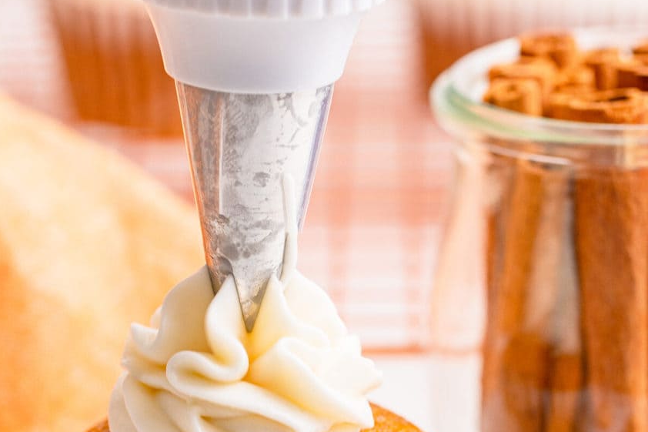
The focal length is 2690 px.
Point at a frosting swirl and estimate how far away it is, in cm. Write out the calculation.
Pixel: (240, 383)
Endpoints: (110, 403), (372, 364)
Size in the image = sqrt((372 - 110)**2 + (403 - 364)**2) = 265 px
Physical size ~ 4.0 cm
Depth = focal length * physical size / size in the image = 2690 * 4.0 / 265 = 40.6 cm
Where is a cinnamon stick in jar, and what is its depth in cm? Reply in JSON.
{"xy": [519, 299], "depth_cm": 46.6}
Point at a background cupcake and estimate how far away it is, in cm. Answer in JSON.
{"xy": [103, 8], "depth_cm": 75.0}
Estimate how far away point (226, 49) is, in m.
0.390
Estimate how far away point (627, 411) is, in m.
0.459
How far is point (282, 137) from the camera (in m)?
0.399
